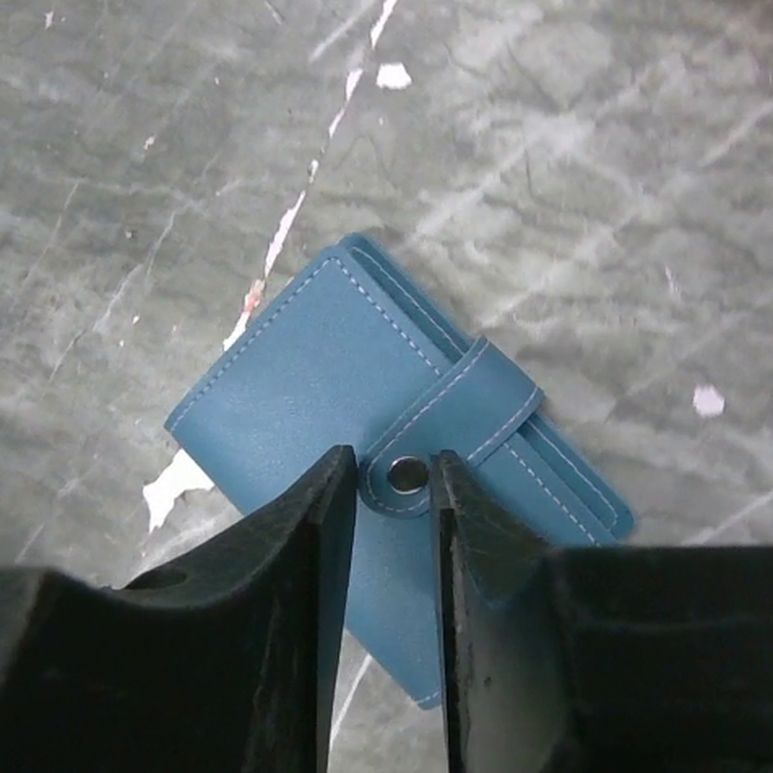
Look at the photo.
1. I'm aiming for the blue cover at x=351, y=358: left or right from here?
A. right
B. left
B
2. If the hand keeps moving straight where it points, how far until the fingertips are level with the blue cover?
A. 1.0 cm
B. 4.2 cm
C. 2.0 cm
C
